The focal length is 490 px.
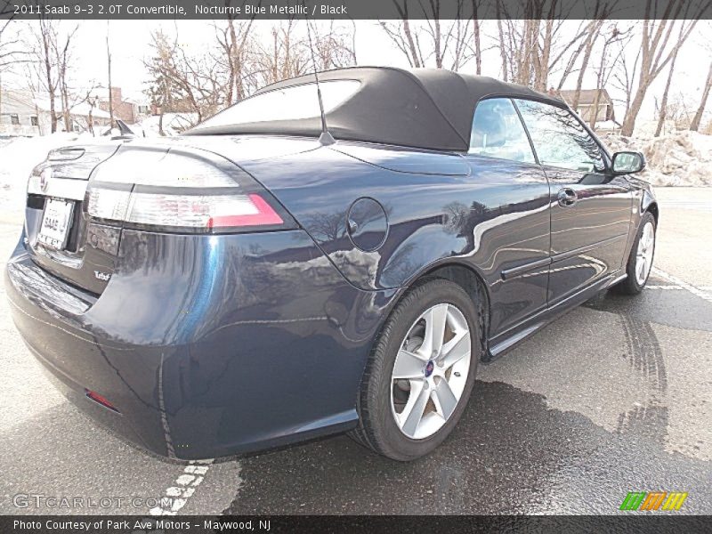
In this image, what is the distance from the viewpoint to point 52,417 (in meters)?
2.33

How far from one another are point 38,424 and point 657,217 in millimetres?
5002

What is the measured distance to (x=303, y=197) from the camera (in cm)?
152

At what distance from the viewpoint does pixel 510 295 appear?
8.09 ft

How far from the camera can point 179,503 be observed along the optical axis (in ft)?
5.84

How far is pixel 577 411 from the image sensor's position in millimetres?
2416

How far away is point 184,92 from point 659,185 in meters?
15.8

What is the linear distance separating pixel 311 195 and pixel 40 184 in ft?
4.11

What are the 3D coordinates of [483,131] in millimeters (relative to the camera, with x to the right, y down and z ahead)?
(672, -714, 2586)

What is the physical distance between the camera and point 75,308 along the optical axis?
158cm

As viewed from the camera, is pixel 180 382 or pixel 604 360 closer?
pixel 180 382

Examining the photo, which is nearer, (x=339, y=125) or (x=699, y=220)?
(x=339, y=125)

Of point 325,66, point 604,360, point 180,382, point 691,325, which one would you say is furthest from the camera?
point 325,66

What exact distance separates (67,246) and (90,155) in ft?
1.13

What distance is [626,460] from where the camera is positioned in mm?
2033

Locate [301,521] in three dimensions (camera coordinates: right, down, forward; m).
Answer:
(-0.19, 0.88, 1.70)

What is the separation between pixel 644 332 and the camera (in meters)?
3.48

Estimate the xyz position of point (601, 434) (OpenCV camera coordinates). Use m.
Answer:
(1.11, 0.76, 2.22)

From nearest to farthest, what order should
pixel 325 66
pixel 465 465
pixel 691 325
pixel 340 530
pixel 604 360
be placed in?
pixel 340 530 < pixel 465 465 < pixel 604 360 < pixel 691 325 < pixel 325 66

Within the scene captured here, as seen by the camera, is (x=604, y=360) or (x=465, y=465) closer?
(x=465, y=465)

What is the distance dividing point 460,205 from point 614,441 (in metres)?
1.25

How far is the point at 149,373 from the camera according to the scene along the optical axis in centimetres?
137

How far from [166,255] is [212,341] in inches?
10.9
